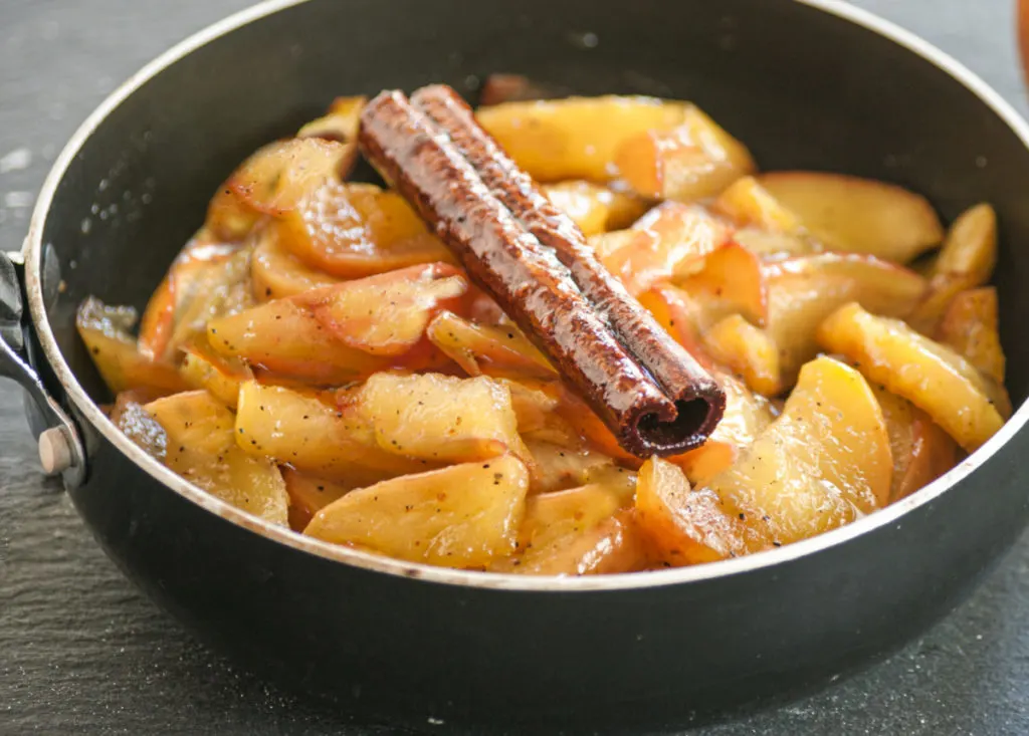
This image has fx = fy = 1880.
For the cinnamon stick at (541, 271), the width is 0.7 inches.
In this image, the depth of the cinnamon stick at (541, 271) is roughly 12.9 inches.
